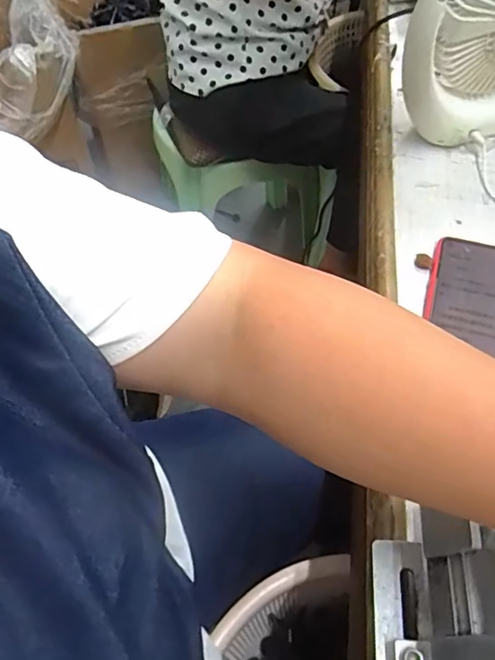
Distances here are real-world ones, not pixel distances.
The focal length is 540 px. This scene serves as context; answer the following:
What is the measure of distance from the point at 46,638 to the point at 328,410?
0.142 meters

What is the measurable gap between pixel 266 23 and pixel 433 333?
787 millimetres

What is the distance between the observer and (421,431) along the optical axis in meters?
0.209

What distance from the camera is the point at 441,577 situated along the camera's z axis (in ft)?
0.916

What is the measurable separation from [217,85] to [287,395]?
0.780 meters

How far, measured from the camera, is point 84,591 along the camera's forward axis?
20.7cm

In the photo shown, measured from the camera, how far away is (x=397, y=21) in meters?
0.720

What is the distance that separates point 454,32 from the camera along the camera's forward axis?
487 mm

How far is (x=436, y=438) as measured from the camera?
0.206 m

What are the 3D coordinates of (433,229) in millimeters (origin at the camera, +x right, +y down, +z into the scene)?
(184, -96, 514)

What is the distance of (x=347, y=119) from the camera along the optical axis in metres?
0.849

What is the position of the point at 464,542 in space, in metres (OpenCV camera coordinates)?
(0.114, 0.111, 0.268)

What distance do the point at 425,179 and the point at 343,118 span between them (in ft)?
1.131

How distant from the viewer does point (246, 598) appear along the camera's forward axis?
1.610 feet

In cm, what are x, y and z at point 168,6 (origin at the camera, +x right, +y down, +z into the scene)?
(-11.9, -50.9, 87.6)

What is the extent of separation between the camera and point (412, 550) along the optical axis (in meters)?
0.325
